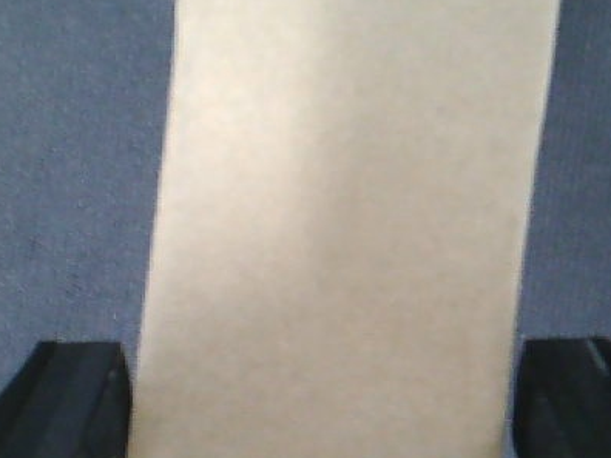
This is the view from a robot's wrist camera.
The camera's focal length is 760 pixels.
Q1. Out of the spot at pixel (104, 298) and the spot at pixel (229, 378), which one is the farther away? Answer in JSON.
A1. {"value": "spot at pixel (104, 298)"}

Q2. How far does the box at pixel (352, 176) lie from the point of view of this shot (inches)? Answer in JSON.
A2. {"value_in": 3.8}

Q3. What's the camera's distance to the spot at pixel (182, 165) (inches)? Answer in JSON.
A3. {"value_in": 3.9}

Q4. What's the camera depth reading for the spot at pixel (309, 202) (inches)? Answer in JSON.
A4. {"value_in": 3.9}

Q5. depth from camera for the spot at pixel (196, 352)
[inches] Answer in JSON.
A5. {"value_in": 3.9}

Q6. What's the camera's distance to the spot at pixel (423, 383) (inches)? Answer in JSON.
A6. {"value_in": 3.9}

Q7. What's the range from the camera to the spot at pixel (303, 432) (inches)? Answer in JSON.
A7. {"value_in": 3.9}

